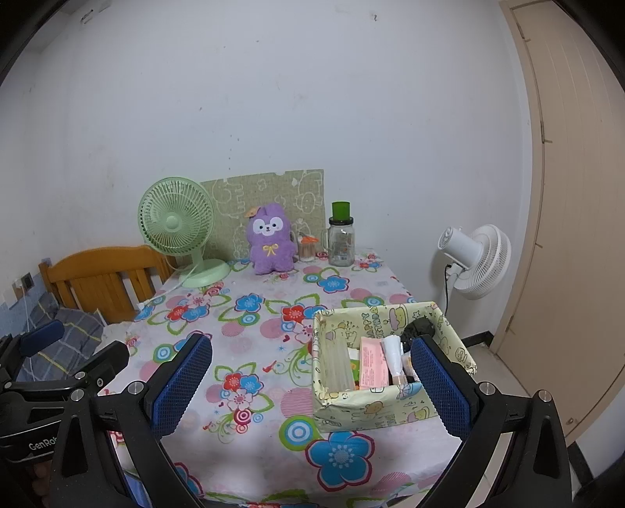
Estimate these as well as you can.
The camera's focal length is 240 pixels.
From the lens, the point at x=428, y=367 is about nine centimetres away.
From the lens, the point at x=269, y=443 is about twenty-five centimetres away.
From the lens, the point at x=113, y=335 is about fifty-seven centimetres away.
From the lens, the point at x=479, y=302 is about one hundred five centimetres away.
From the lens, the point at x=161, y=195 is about fifty centimetres away.
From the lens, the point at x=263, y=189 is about seventy-five centimetres away.
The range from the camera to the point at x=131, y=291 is eighty-two centimetres.
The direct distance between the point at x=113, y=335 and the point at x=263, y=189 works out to seventy-one centimetres.
